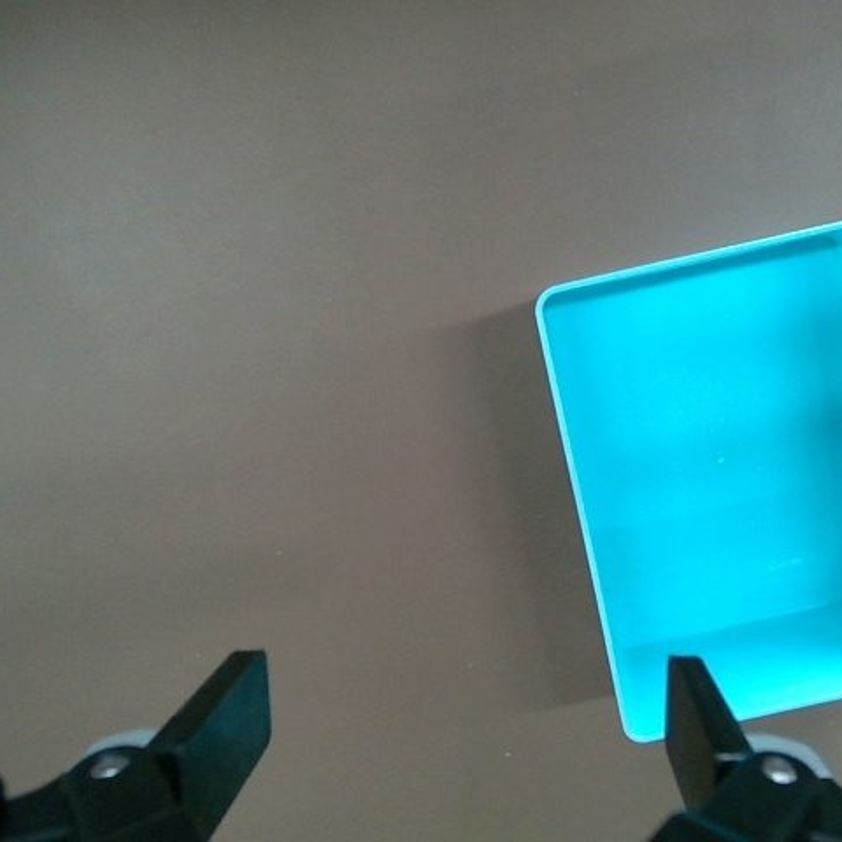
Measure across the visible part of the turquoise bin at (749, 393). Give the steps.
True size ≈ 32.7 cm
Edge pixels: (730, 248), (825, 700)
Apparent size = √((825 − 730)² + (700 − 248)²) = 462 px
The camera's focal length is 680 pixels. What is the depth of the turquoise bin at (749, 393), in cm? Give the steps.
Distance = focal length × true size / apparent size = 680 × 32.7 / 462 = 48.1 cm
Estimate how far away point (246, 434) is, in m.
0.513
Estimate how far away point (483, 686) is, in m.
0.568
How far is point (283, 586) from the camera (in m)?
0.542
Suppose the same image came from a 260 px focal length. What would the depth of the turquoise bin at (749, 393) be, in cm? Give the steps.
Distance = focal length × true size / apparent size = 260 × 32.7 / 462 = 18.4 cm
